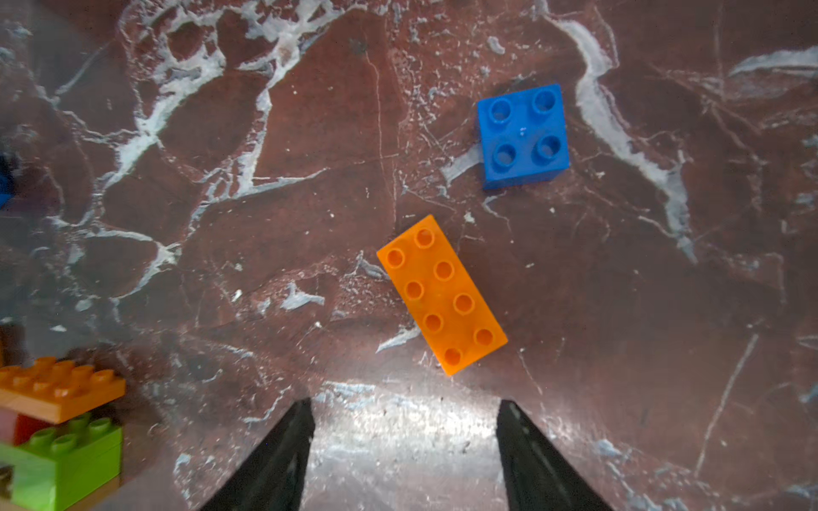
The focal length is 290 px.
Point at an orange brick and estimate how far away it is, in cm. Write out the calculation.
Location: (439, 291)
Edge pixels: (410, 313), (470, 277)
Size in the image = sqrt((470 - 410)^2 + (313 - 277)^2) = 70 px
True size ≈ 3.0 cm
Distance from the camera = focal length * true size / size in the image = 290 * 3.0 / 70 = 12.4 cm
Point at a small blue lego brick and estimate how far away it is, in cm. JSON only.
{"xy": [521, 119], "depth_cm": 11.6}
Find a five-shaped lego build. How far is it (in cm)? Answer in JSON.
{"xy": [64, 465], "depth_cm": 16.3}
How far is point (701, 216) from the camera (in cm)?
9.9
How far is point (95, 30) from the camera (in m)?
0.182
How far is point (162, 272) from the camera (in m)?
0.183
